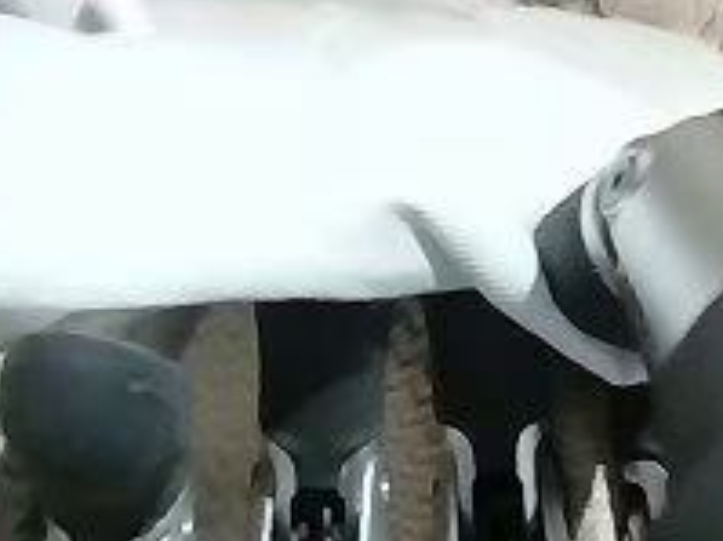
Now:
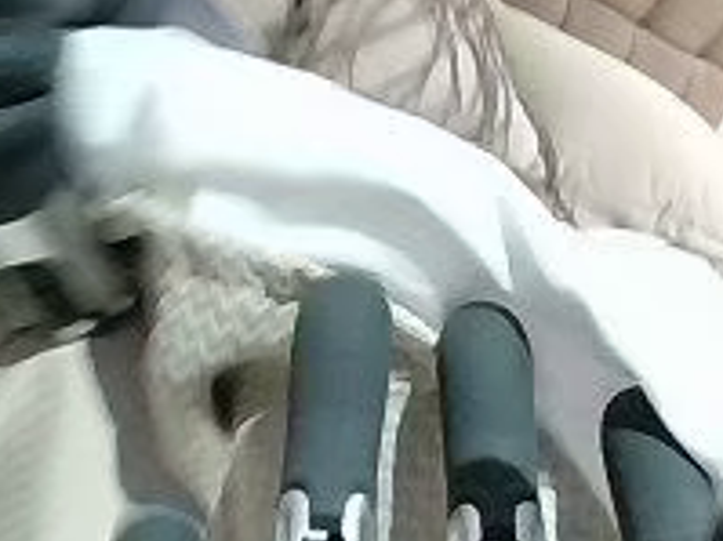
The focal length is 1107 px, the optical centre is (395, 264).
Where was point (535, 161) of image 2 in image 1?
out of view
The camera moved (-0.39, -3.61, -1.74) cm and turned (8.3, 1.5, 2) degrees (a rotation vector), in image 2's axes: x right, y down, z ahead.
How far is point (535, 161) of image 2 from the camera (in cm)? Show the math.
Match in image 1: out of view, so can't triangulate
Depth ~ 129.3 cm
